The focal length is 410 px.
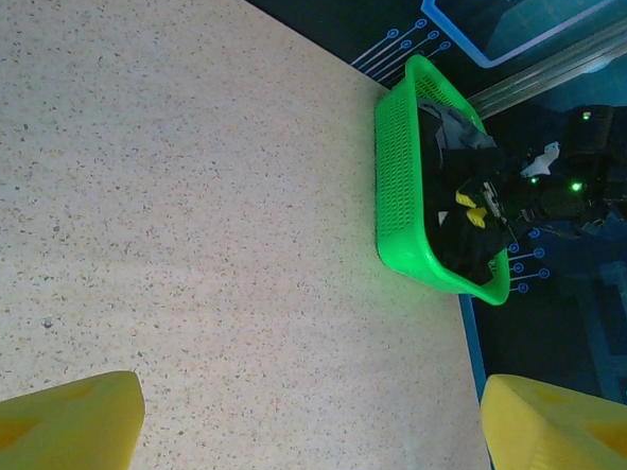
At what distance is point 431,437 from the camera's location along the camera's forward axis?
57.5 cm

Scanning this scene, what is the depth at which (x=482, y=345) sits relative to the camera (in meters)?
0.770

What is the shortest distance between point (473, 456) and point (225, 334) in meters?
0.486

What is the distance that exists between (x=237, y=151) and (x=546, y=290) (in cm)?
57.7

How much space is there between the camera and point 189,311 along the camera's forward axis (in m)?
0.370

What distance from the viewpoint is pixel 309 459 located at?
41.9 centimetres

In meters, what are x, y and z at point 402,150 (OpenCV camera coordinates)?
(0.126, -0.121, 0.592)

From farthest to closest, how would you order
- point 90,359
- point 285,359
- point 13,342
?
point 285,359 → point 90,359 → point 13,342

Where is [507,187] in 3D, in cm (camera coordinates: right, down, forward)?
(24.2, -5.9, 51.8)

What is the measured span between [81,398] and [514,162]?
1.872ft

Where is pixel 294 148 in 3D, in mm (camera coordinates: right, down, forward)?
(-25, -112, 534)

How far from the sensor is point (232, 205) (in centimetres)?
43.8

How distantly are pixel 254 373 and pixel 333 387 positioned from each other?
0.376 ft

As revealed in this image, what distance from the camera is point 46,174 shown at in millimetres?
316

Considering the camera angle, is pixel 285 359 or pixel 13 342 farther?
pixel 285 359

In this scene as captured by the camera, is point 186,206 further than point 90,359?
Yes

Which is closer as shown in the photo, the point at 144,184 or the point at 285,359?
the point at 144,184

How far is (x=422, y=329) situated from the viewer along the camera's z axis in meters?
0.632

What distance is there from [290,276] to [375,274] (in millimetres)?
162

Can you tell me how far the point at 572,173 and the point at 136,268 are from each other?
450mm

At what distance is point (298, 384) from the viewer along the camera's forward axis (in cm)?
43.5

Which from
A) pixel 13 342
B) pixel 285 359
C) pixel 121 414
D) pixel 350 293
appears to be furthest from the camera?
pixel 350 293

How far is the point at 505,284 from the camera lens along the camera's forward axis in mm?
662
